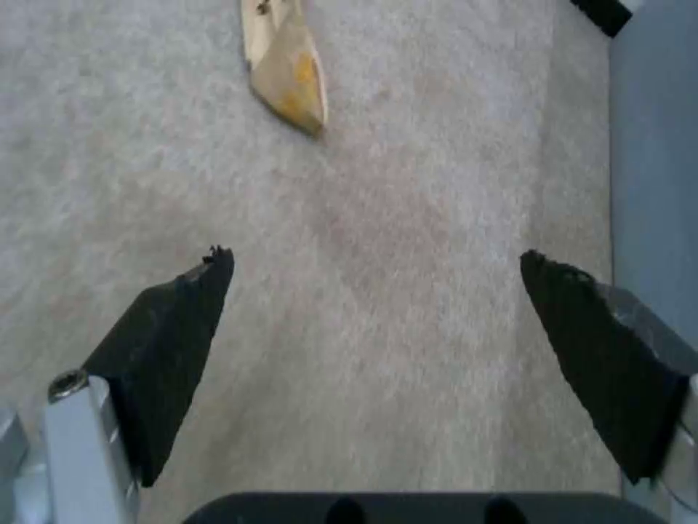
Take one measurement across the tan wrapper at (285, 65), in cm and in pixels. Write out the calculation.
Real size ≈ 6.2 cm
Edges: (249, 74), (320, 58)
Size in pixels = √((320 − 249)² + (74 − 58)²) = 73 px
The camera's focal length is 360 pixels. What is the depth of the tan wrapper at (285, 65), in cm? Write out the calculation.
Depth = focal length × real size / size in pixels = 360 × 6.2 / 73 = 30.6 cm
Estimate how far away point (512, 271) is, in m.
0.351
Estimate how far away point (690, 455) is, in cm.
6.8
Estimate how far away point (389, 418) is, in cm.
24.0
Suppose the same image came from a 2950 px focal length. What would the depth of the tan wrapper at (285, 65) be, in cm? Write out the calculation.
Depth = focal length × real size / size in pixels = 2950 × 6.2 / 73 = 250.5 cm
